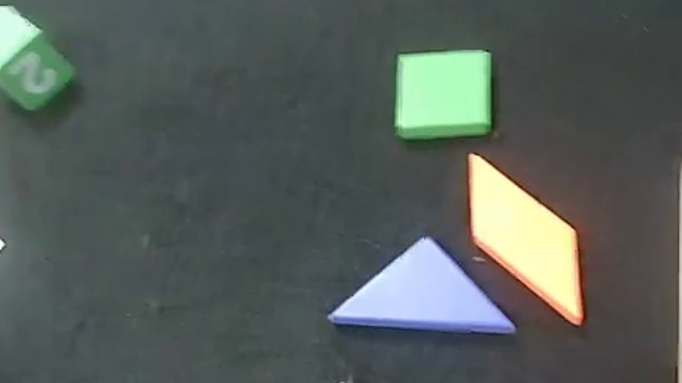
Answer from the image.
[request] Find the true width of the green square at [445, 87]. Give it in centimeters. Format: JSON
[reply] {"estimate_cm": 3.6}
[request] Let me know the depth of the orange parallelogram. Give it in centimeters. Format: JSON
[reply] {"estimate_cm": 23.3}
[request] For this image, determine the depth of the purple triangle. Give it in centimeters. Format: JSON
[reply] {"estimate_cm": 23.4}
